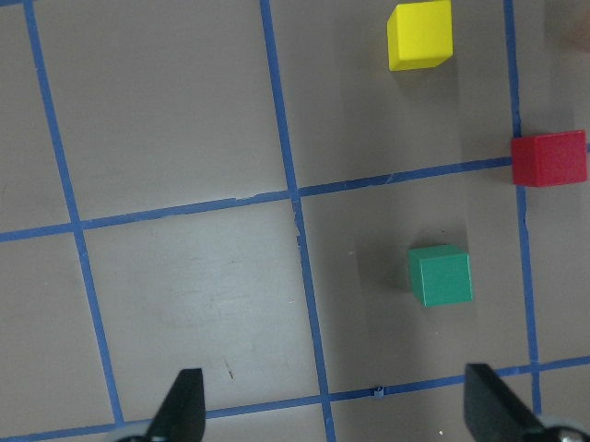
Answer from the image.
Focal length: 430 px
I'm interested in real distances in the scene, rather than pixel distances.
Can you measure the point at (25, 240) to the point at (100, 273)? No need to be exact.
~3 inches
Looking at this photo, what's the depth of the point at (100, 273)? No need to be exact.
~18 inches
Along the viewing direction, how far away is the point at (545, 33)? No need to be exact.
~17 inches
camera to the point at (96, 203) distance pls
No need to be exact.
~18 inches
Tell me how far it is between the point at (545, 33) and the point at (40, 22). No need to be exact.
~20 inches
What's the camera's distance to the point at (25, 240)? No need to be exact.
~18 inches
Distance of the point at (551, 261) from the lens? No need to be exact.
~18 inches
